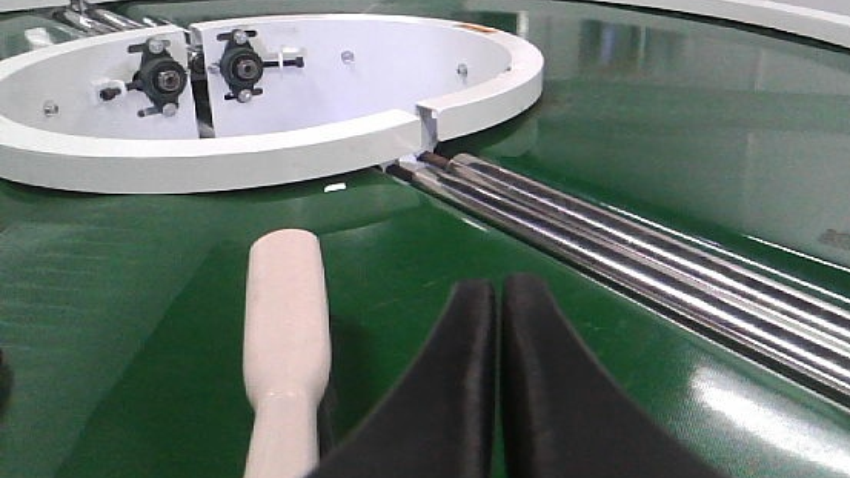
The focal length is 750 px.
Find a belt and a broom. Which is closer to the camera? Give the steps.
Belt: at (738, 137), depth ≈ 77.4 cm
Broom: at (285, 337), depth ≈ 33.8 cm
Compare the depths: 33.8 < 77.4
Answer: broom
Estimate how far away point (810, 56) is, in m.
1.10
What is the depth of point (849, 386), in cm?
39.9
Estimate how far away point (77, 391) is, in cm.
39.2
